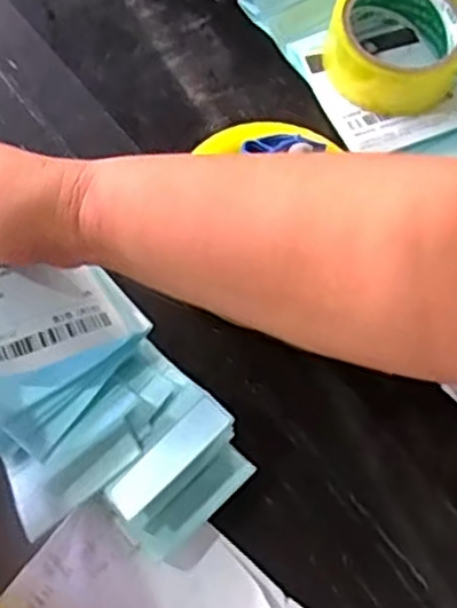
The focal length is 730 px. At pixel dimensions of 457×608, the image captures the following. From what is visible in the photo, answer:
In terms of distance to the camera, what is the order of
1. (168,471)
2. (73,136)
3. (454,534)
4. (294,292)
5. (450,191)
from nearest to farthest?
1. (450,191)
2. (294,292)
3. (168,471)
4. (454,534)
5. (73,136)

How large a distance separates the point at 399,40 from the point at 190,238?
12.01 inches

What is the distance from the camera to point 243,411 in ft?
1.499

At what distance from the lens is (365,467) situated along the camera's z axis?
45.3cm

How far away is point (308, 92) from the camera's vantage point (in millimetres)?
532

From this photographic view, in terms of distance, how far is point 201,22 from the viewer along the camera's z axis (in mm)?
546

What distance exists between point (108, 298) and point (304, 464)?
0.482 feet

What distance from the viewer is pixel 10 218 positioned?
0.347m

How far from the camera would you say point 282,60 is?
1.771 ft

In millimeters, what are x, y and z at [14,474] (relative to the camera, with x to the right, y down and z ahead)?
(-121, 94, 423)

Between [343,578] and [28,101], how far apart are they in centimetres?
37.0

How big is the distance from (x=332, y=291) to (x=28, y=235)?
148 mm

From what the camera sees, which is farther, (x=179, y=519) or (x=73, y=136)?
(x=73, y=136)

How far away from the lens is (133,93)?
52.3 cm

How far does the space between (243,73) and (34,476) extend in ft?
1.035

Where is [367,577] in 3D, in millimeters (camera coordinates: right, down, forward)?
(72, 143, 434)

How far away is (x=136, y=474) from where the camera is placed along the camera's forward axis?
0.395 meters

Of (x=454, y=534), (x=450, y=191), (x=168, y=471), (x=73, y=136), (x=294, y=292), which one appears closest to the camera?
(x=450, y=191)

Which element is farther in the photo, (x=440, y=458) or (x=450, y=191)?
(x=440, y=458)

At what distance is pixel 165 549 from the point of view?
1.352ft

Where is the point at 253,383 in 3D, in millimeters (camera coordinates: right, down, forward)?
(14, 45, 462)

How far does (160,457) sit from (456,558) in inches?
6.85

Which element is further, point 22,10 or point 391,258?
point 22,10
